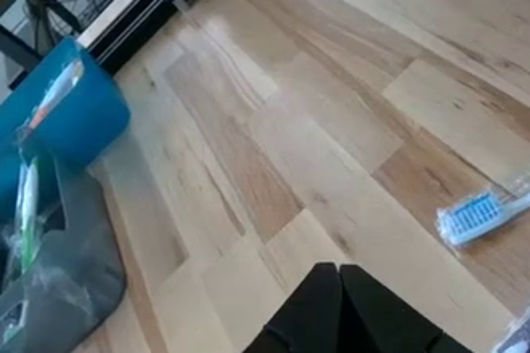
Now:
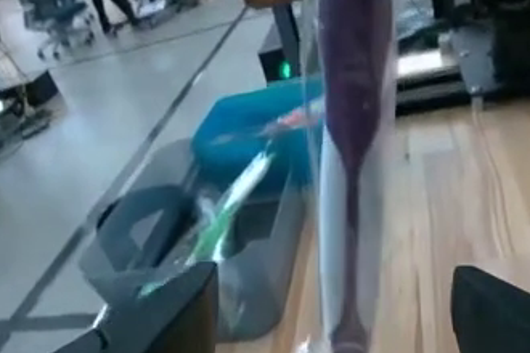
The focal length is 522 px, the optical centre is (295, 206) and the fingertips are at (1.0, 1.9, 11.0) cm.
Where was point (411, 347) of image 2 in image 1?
[227, 219]
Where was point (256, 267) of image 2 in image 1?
[68, 254]
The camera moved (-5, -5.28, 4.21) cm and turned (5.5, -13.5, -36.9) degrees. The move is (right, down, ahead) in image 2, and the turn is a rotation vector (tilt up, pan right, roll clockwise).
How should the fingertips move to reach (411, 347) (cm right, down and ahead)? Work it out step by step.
Same point in image 1: (227, 219)
Lens distortion: small
Without the rotation = (227, 219) rotated by (-5.5, 13.5, 36.9) degrees = (332, 261)
Parallax in y = 261 - 347 = -86 px
Pixels from centre = 261 - 206 = 55 px
Depth = (focal length * move down - pixels from centre * move ahead) / parallax = (522 * (-5.28) - 55 * 4.21) / (-86) = (-2756.16 - 231.55) / (-86) = -2987.71 / (-86) = 34.7 cm
Right of the camera = (x - centre x) * depth / focal length = (411 - 295) * 34.7 / 522 = 7.7 cm
Down from the camera = (y - centre y) * depth / focal length = (347 - 206) * 34.7 / 522 = 9.4 cm
Offset = (right, down, depth) - fingertips = (7.7, 9.4, 34.7) - (1.0, 1.9, 11.0) = (6.7, 7.5, 23.7) cm
Is that point where the fingertips would close? no
